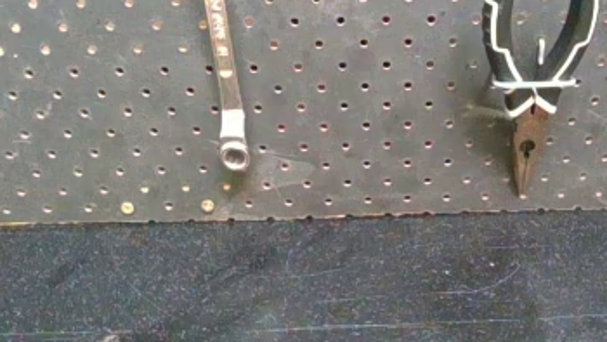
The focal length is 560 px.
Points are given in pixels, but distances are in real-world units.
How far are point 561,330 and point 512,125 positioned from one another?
118 millimetres

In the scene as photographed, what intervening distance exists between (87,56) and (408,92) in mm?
188

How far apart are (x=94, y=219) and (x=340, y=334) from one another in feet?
0.635

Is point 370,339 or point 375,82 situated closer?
point 370,339

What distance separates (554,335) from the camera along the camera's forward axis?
0.905 ft

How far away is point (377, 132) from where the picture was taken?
1.144 ft

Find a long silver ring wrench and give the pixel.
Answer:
(212,0)

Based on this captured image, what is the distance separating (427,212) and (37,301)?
0.781 feet

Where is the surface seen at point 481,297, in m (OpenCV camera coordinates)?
(0.100, 0.071, 0.304)

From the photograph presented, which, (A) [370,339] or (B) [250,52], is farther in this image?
(B) [250,52]

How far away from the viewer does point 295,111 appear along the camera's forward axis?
13.68 inches

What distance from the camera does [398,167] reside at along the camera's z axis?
0.358 meters

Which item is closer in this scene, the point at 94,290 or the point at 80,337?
the point at 80,337

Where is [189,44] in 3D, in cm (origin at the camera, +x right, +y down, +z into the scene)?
(-6.4, -7.3, 33.4)

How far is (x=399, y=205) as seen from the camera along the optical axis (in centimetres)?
37.1

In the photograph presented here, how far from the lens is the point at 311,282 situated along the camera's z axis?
332 mm

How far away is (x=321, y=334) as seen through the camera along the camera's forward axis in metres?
0.298

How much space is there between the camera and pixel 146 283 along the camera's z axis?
0.346 meters
